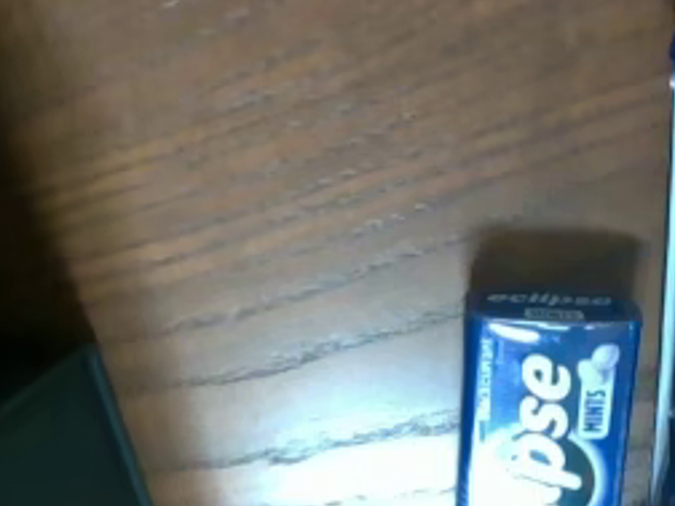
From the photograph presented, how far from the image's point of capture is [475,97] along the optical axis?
0.668 ft

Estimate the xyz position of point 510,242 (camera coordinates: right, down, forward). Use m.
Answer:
(0.042, -0.002, 0.210)

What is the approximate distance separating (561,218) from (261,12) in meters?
0.086

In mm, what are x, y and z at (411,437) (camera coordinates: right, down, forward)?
(19, 49, 226)

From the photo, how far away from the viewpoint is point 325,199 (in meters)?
0.215

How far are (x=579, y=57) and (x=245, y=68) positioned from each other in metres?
0.078

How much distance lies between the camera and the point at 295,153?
213 millimetres

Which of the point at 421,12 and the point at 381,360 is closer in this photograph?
the point at 421,12

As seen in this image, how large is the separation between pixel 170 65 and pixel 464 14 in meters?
0.071

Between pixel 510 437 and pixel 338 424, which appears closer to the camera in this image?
pixel 510 437

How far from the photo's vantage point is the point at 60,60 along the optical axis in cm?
21.7

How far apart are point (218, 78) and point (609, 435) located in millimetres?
124

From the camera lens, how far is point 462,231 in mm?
211

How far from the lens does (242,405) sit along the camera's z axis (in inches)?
9.11

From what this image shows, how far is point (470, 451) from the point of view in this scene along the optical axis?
20.2 centimetres

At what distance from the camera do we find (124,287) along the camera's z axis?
229 mm

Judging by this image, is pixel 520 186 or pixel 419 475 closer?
pixel 520 186

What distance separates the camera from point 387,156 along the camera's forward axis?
21.0cm

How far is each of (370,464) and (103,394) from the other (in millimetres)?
74

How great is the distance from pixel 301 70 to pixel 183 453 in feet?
0.355

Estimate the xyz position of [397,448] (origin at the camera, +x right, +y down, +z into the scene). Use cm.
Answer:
(1.6, 5.2, 22.7)
